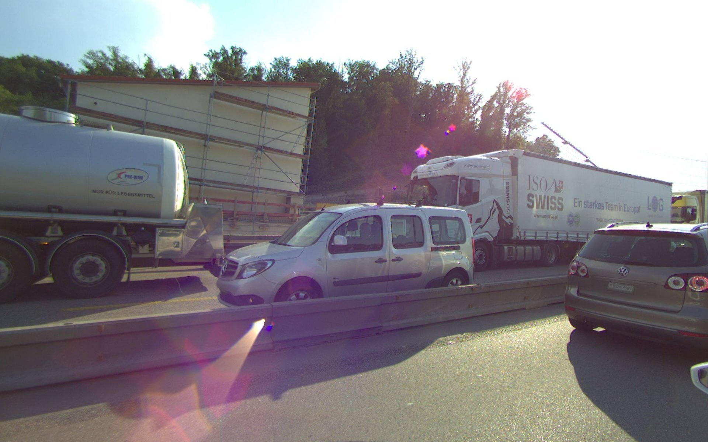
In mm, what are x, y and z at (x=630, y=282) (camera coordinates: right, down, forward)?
(3131, 644, 4147)

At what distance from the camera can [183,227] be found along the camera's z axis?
732 cm

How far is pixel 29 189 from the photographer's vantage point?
6.23 metres

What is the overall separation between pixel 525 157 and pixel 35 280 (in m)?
14.2

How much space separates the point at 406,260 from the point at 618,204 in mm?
15656

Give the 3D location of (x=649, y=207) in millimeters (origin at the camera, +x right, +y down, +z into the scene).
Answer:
(14985, -822, 18607)

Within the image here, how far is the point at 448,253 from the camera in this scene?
21.5ft

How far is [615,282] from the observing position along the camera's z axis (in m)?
4.30

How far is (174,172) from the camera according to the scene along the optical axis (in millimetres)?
7468

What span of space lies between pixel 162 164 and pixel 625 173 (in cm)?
1941

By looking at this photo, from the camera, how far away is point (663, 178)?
19.5 metres

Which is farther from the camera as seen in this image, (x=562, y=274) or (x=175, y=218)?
(x=175, y=218)

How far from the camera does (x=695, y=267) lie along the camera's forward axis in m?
3.84

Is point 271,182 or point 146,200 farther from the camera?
point 271,182

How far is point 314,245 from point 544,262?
454 inches

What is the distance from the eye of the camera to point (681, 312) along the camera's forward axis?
12.4ft

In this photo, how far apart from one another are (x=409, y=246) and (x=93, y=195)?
19.2 ft

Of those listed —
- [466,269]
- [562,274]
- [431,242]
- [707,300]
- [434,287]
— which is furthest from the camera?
[466,269]

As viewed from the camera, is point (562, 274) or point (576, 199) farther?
point (576, 199)

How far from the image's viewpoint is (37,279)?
7867 mm

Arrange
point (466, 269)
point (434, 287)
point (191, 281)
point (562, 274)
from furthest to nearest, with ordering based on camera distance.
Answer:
point (191, 281)
point (466, 269)
point (434, 287)
point (562, 274)

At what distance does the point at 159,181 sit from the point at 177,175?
486mm

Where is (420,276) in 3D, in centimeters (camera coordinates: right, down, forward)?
(112, 88, 633)
